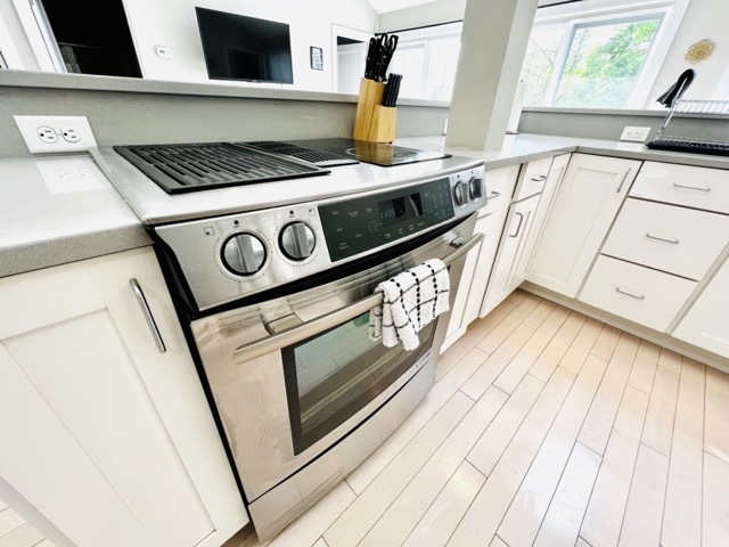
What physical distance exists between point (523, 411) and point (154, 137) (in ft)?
5.17

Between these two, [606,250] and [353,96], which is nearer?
[353,96]

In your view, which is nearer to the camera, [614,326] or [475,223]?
[475,223]

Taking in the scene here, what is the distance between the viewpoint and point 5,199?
1.34ft

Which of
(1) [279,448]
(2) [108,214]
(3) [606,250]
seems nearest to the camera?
(2) [108,214]

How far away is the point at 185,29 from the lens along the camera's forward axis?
300cm

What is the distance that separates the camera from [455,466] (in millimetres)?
1001

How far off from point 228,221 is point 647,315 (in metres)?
1.96

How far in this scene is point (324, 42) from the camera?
162 inches

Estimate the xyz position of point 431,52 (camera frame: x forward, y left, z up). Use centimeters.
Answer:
(450, -102, 339)

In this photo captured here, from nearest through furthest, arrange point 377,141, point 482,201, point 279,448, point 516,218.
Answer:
1. point 279,448
2. point 482,201
3. point 377,141
4. point 516,218

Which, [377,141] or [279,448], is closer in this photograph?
[279,448]

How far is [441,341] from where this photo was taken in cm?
106

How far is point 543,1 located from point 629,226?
9.59 ft

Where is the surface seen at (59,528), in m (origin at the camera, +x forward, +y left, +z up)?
(0.44, 0.46, -0.38)

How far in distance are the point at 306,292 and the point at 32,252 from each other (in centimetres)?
31

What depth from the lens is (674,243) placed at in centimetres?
131

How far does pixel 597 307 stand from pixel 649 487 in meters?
0.92

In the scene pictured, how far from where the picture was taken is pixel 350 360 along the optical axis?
0.71 m

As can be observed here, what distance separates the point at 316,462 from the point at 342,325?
1.32ft

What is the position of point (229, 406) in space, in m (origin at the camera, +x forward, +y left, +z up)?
(0.50, 0.23, -0.22)

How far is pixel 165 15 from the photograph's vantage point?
2850 mm

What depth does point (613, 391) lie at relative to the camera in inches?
51.3
